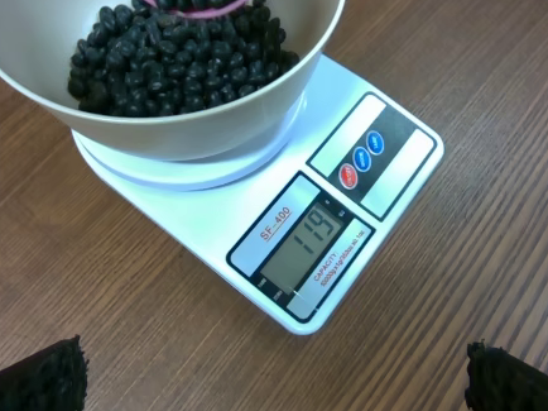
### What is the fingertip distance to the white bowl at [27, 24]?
216 millimeters

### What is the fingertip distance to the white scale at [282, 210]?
140 millimeters

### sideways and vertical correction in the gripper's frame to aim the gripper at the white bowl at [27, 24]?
130 millimeters left / 71 millimeters up

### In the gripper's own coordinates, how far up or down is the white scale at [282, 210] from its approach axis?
24 millimeters down

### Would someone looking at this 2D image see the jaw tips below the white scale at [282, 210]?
yes

